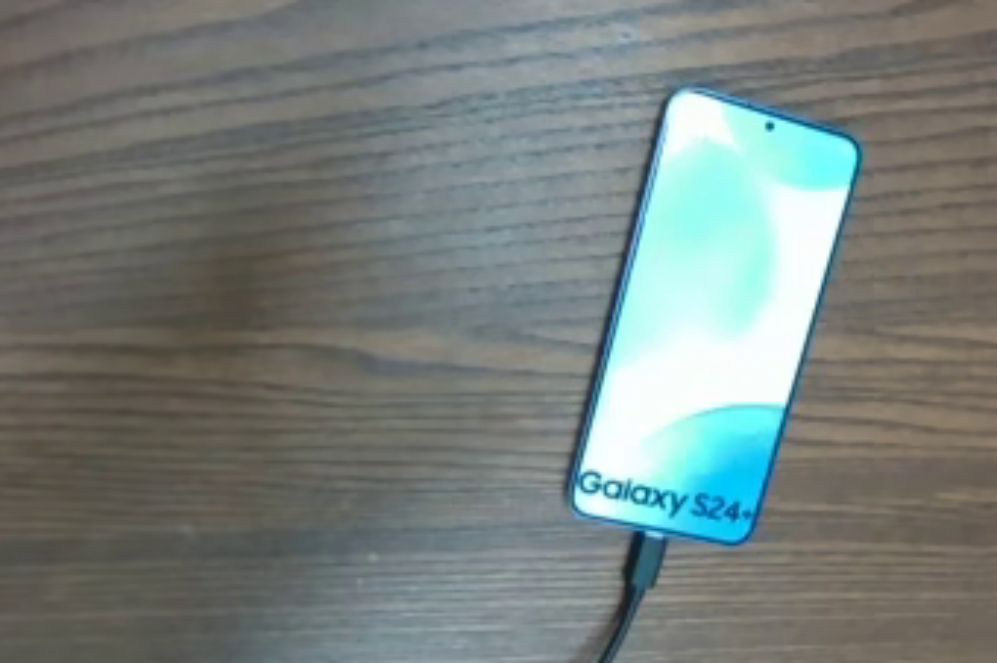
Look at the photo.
> Is the breadth of the phone smaller than 140 millimetres?
yes
> Can u tell how long the phone is
Give it in millimeters.
158
> Tell me the distance from the camera to the phone. Give it in millimeters.
349
> How far does the camera sit from the charger (millimeters)?
367
